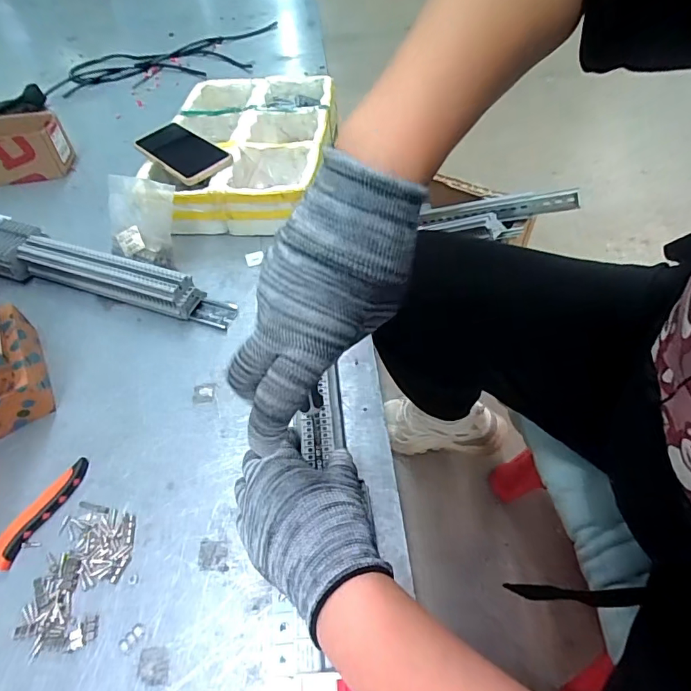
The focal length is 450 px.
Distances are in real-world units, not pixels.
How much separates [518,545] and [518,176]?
1.145 m

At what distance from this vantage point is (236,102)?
31.31 inches

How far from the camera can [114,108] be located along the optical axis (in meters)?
0.899

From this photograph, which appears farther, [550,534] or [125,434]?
[550,534]

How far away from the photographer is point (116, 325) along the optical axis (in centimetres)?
53.0

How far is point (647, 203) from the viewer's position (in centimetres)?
128.6

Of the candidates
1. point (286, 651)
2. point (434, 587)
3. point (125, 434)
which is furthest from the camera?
point (434, 587)

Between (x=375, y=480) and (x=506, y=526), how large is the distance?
1.602 feet

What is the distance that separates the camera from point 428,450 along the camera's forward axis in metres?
0.855

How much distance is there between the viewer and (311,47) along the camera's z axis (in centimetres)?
104.0

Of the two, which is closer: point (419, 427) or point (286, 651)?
point (286, 651)

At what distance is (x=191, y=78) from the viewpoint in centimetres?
96.2

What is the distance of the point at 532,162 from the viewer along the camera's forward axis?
1.435 metres

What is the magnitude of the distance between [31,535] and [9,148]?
2.082 ft

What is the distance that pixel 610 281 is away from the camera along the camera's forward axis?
48.1cm

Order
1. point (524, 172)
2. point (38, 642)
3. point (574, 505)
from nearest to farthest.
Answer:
1. point (38, 642)
2. point (574, 505)
3. point (524, 172)

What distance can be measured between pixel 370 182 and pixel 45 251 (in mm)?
516

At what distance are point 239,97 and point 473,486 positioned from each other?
0.813 metres

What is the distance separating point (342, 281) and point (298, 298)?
0.079ft

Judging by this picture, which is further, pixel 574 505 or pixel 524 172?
pixel 524 172

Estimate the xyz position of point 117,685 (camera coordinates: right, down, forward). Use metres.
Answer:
(-0.166, 0.245, 0.324)

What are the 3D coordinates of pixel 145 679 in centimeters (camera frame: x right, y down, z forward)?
(-14.6, 24.2, 32.7)

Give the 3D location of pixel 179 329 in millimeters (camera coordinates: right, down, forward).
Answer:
(-199, -20, 524)
